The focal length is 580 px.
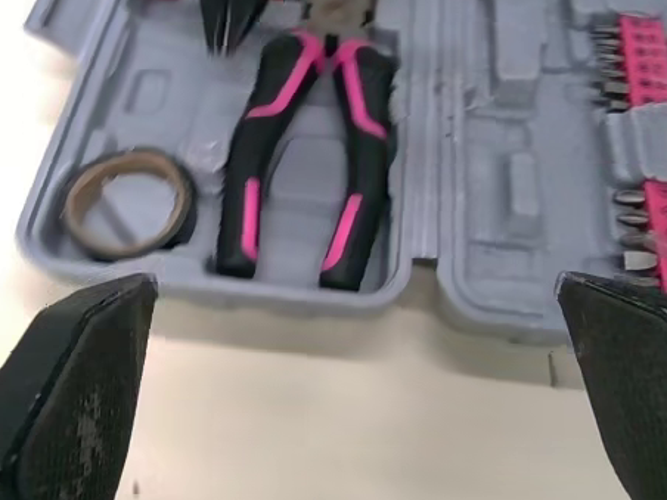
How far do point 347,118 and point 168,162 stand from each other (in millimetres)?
63

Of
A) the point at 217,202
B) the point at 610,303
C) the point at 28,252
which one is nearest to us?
the point at 610,303

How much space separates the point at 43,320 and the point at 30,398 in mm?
16

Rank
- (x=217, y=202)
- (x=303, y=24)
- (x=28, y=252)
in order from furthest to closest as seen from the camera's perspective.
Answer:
(x=303, y=24), (x=217, y=202), (x=28, y=252)

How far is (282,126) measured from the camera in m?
0.201

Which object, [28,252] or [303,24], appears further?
[303,24]

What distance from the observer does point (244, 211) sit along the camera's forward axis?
7.07 inches

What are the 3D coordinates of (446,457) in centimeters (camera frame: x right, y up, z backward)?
(3.2, -5.9, -16.8)

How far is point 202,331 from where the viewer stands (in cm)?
18.3

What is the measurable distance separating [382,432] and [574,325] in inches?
3.40

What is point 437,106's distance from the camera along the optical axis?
20.0 centimetres

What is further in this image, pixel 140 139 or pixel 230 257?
pixel 140 139

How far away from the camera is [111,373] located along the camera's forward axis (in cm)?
7.8

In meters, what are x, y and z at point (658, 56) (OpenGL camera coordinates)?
(0.121, 0.072, -0.217)

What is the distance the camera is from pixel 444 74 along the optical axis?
0.676ft

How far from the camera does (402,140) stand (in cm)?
19.6

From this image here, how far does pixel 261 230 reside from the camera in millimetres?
194

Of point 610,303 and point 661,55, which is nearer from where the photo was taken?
point 610,303

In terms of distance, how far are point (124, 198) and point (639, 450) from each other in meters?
0.161

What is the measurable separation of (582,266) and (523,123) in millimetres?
59

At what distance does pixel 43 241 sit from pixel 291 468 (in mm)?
101

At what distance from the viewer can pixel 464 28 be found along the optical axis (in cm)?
21.9

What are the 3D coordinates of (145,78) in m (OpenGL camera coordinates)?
(-0.072, 0.066, -0.219)
